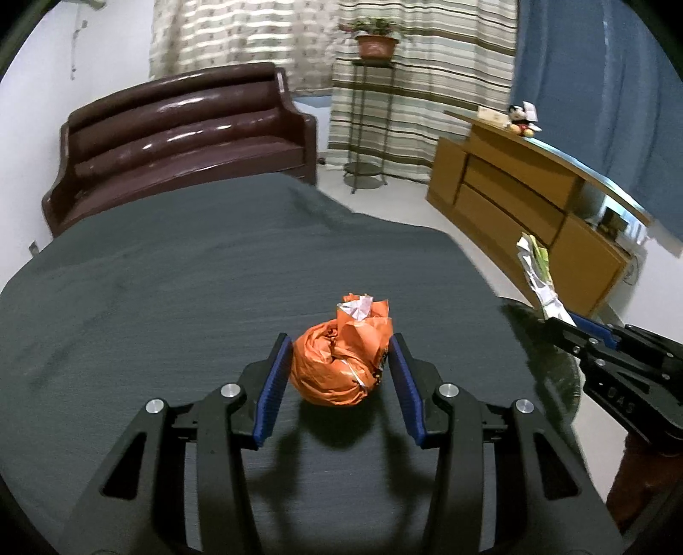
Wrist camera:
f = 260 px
> camera to the point at <304, 51> distance pls
1: 2955 millimetres
2: 1488 millimetres
3: 378 millimetres
4: 750 millimetres
2
> How far away from the viewer does the point at <333, 425> sit?
1: 237 millimetres
2: 136 millimetres
3: 413 millimetres
4: 720 millimetres
2
> What's the z-distance of the point at <450, 302> from the camera?
1: 38 millimetres
2: 68 millimetres
3: 216 millimetres
4: 121 millimetres
3
